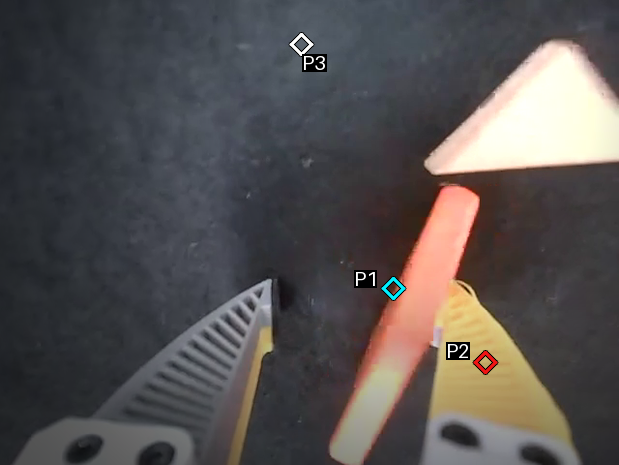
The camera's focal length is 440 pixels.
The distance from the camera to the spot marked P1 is 4.6 in.
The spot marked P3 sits 3.4 in from the camera.
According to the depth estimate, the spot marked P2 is 3.6 in from the camera.
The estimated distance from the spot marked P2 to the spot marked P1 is 1.2 in.
